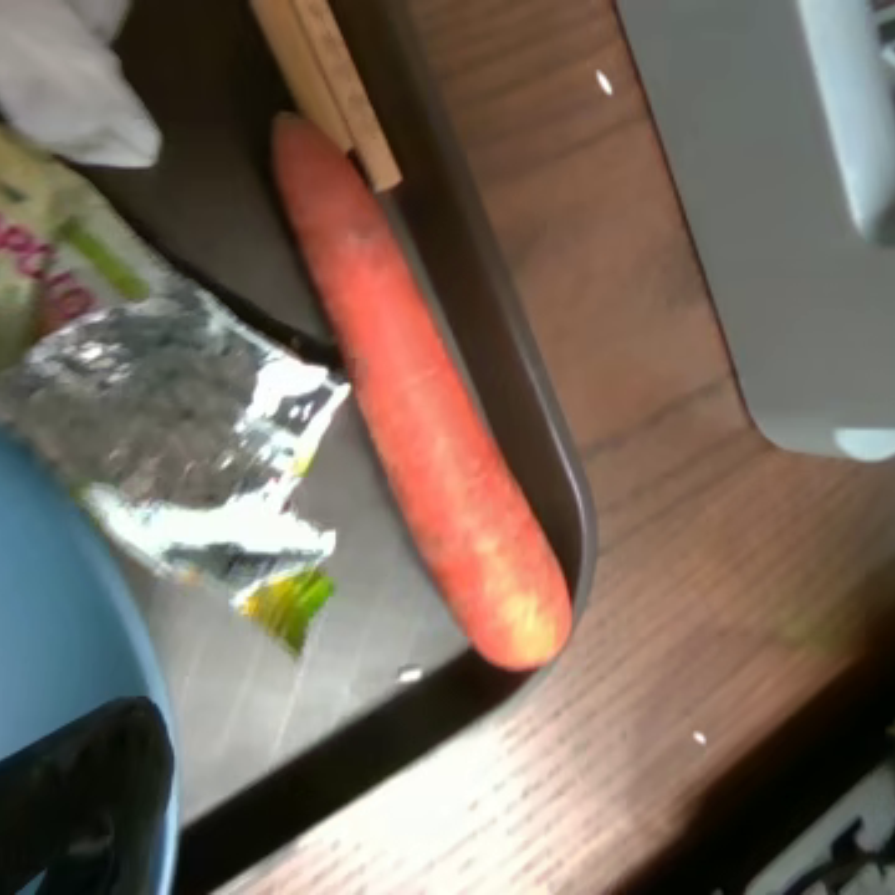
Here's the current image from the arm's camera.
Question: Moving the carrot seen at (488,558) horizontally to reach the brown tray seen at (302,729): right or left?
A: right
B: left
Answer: B: left

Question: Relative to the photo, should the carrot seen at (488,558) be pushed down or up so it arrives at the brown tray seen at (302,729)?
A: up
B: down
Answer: B: down

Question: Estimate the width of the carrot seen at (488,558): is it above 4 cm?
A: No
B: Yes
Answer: A: No

